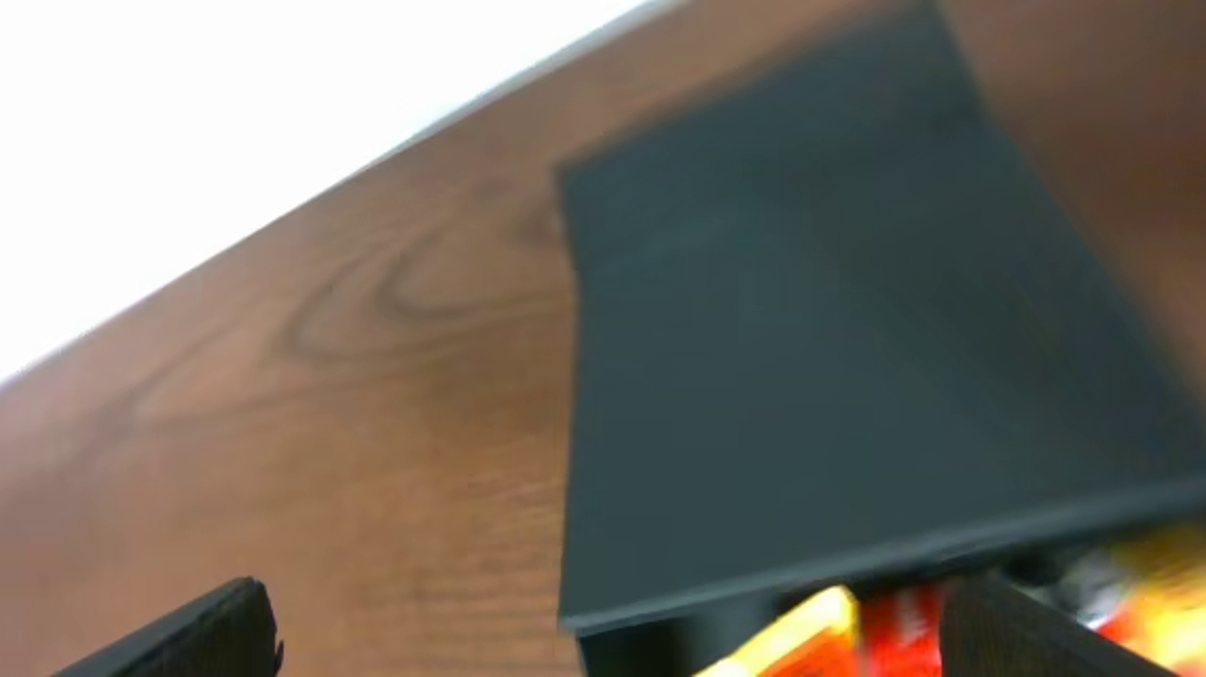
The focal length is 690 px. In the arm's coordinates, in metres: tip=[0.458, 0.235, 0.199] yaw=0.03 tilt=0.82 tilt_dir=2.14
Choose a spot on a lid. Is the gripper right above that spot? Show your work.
Lid: pixel (857, 318)
Where the gripper would land: (801, 591)
Gap right in the picture ≈ 0.018 m
Gap up in the picture ≈ 0.092 m
Picture right, in the arm's axes = (cos(yaw), sin(yaw)) = (cos(0.03), sin(0.03)) = (1.000, 0.030)
Picture up, in the arm's axes = (-sin(yaw), cos(yaw)) = (-0.030, 1.000)
Move = gap right * picture right + gap up * picture up = 0.018 * (1.000, 0.030) + 0.092 * (-0.030, 1.000) = (0.015, 0.093) m
Goal = tip + move = (0.458, 0.235) + (0.015, 0.093) = (0.473, 0.328) m
Length of the move = sqrt(0.015^2 + 0.093^2) = 0.094 m
Lined up (within 0.02 m)? 0.094 >= 0.02, so no
